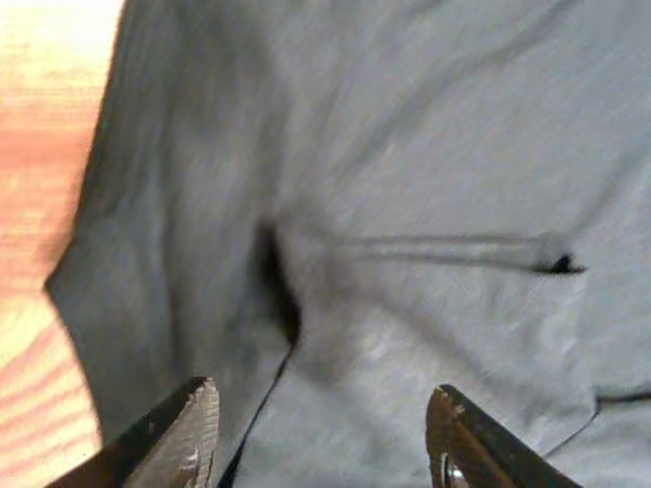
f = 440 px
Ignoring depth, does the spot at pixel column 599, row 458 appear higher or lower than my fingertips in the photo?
lower
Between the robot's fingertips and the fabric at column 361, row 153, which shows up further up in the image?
the fabric at column 361, row 153
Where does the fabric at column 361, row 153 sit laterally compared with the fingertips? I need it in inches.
right 0.5 in
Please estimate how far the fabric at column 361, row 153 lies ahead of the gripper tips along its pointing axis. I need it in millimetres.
95 mm
